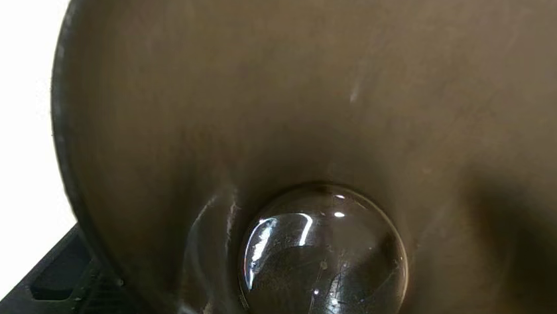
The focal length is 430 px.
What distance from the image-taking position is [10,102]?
0.175m

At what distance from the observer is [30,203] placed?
165 millimetres

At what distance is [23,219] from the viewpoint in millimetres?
164

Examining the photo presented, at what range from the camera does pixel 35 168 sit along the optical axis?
6.64 inches

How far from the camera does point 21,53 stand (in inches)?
7.07

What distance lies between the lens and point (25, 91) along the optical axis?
176 millimetres

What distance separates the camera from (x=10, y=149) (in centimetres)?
17.0

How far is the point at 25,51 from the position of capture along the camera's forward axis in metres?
0.180

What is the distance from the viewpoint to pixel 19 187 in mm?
167
